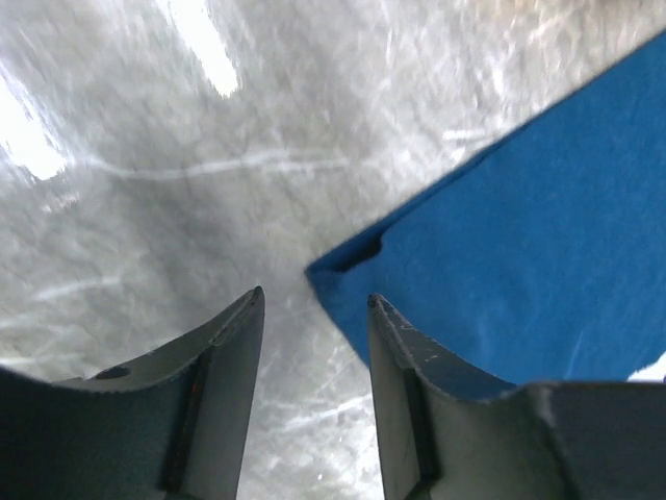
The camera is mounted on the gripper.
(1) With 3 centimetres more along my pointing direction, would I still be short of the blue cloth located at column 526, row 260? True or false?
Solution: true
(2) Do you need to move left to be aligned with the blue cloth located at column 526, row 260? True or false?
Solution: false
